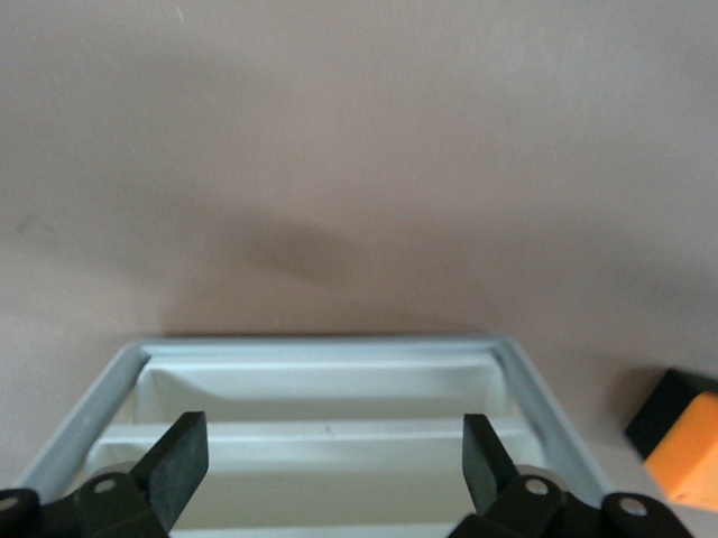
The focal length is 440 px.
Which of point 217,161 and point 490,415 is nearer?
point 217,161

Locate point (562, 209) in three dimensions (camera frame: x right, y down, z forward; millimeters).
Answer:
(132, -43, 286)

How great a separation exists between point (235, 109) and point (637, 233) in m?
0.275

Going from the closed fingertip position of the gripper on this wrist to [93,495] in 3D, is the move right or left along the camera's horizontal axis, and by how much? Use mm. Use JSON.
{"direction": "left", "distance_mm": 53}

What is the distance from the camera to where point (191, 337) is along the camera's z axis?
33.0 centimetres

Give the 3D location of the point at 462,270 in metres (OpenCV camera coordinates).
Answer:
(0.070, -0.002, 0.306)

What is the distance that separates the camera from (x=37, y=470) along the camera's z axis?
0.703 ft

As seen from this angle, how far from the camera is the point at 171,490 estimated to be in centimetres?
12.3

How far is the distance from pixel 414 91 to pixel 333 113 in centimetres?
4.9

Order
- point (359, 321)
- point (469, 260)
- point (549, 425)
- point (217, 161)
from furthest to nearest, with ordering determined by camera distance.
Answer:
point (359, 321) > point (469, 260) > point (217, 161) > point (549, 425)

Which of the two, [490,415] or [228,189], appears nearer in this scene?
[228,189]

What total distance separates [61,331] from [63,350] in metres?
0.018

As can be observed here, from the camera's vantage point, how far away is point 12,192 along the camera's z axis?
28.0 centimetres

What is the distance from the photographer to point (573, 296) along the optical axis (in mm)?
315

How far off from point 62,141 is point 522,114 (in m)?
0.282

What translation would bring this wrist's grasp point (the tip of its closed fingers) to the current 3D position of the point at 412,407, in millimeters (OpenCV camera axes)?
(48, 38, 162)

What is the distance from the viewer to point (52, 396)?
1.156 feet

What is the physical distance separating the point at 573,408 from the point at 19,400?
459 millimetres

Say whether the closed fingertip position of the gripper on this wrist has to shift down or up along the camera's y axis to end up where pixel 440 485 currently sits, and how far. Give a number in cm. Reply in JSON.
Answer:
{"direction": "down", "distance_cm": 7.0}

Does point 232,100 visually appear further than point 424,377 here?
No

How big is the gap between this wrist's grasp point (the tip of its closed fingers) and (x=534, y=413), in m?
0.151

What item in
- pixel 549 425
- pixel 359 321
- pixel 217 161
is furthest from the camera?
pixel 359 321

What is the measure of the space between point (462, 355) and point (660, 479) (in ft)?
0.601

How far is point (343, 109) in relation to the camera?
0.259m

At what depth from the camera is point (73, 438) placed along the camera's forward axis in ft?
0.769

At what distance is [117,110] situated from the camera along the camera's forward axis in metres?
0.259

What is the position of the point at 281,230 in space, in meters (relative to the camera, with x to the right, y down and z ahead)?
(-0.055, -0.029, 0.293)
